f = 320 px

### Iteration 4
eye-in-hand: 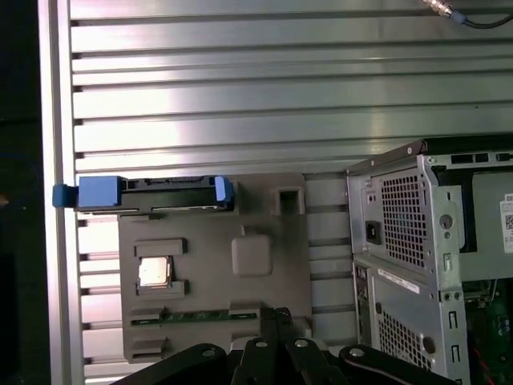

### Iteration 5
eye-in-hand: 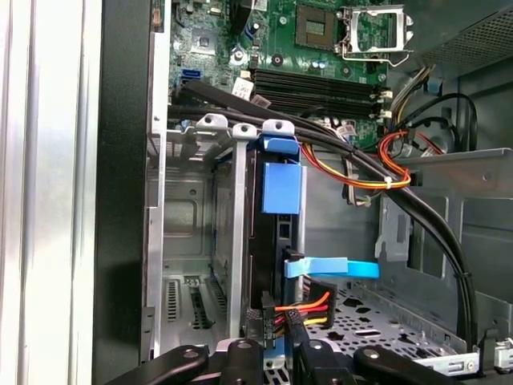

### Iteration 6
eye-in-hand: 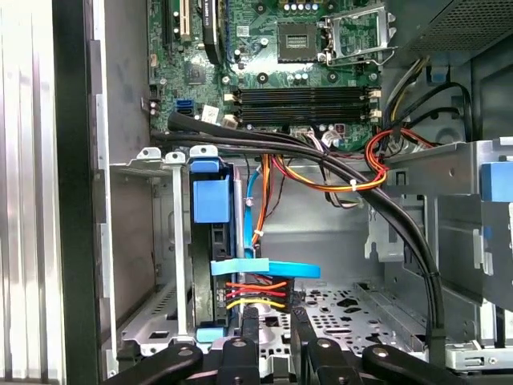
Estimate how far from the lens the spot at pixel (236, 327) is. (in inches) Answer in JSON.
{"estimate_in": 8.1}
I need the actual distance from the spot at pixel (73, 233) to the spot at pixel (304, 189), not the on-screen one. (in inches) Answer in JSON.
{"estimate_in": 9.4}
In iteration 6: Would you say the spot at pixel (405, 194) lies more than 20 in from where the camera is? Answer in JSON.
{"estimate": false}
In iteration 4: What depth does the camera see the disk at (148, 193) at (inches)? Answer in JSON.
{"estimate_in": 8.6}
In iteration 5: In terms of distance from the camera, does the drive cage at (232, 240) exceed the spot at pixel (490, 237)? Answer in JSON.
{"estimate": false}
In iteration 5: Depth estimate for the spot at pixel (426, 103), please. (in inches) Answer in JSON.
{"estimate_in": 13.0}
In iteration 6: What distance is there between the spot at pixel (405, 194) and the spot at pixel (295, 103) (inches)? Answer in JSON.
{"estimate_in": 5.6}
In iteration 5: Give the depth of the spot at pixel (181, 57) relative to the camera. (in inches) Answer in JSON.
{"estimate_in": 11.1}
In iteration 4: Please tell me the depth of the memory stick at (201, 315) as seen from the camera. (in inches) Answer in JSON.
{"estimate_in": 13.5}
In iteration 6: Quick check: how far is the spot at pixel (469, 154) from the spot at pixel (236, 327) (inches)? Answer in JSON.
{"estimate_in": 7.3}
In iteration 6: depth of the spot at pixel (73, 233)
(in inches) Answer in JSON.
{"estimate_in": 7.1}
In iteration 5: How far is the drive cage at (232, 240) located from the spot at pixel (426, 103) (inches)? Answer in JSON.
{"estimate_in": 11.0}
